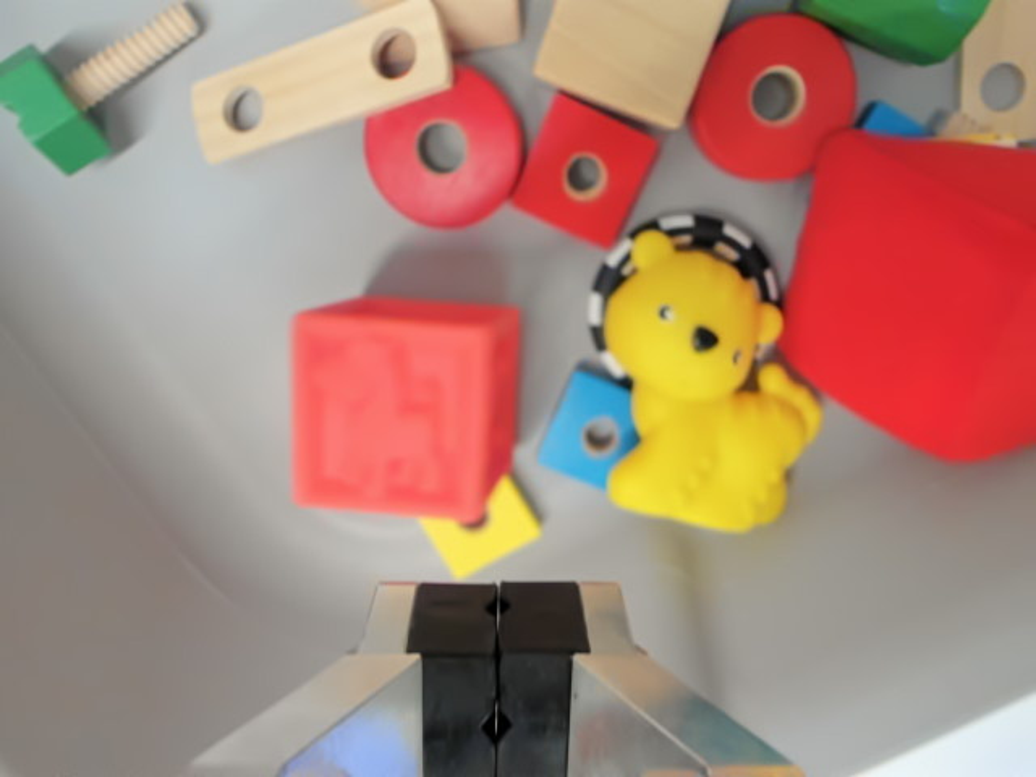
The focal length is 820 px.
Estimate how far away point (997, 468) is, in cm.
25.6
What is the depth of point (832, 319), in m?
0.239
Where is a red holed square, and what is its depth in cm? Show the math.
Pixel: (580, 141)
Opposite edges: (559, 226), (610, 118)
Apparent size = sqrt((610 - 559)^2 + (226 - 118)^2) = 119 px
Physical size ≈ 3.5 cm
Depth = focal length * physical size / apparent size = 820 * 3.5 / 119 = 24.1 cm
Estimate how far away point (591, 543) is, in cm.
29.5
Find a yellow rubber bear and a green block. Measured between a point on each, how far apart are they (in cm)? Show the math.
Yellow rubber bear: pixel (685, 324), depth ≈ 23.5 cm
Green block: pixel (52, 122), depth ≈ 23.0 cm
Difference in the image plane ≈ 18.6 cm
Depth difference = 23.5 - 23.0 = 0.5 cm
Distance = sqrt(difference in the image plane^2 + depth difference^2) = sqrt(18.6^2 + 0.5^2) = 18.6 cm
